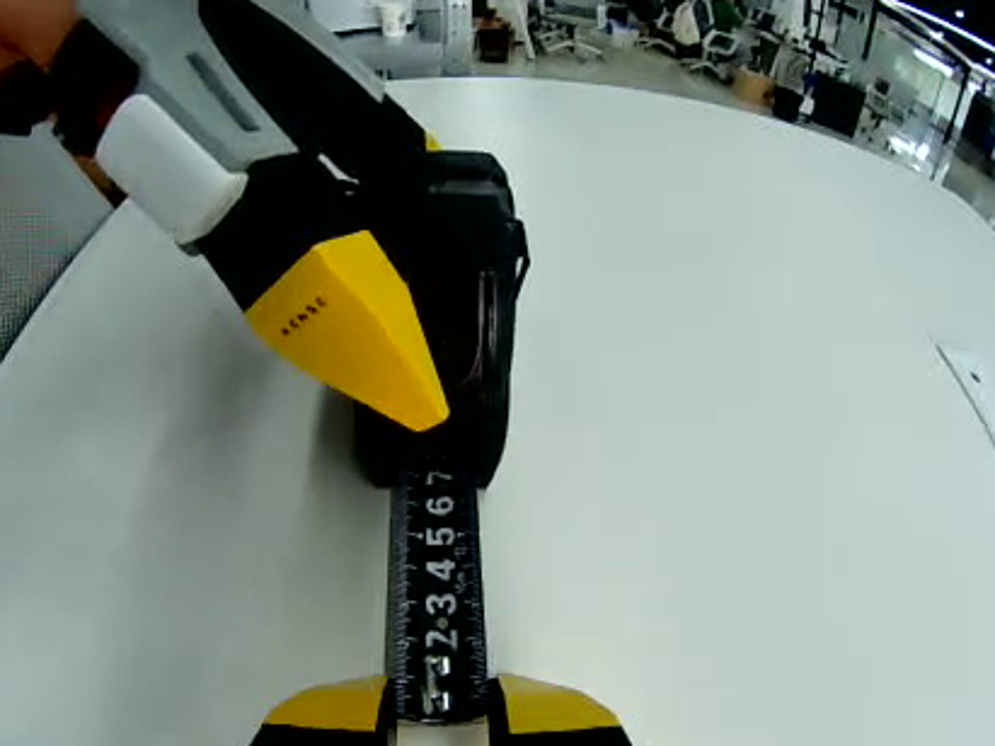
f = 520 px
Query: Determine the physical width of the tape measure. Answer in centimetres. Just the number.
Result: 2.3
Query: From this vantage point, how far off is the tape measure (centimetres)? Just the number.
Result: 11.6
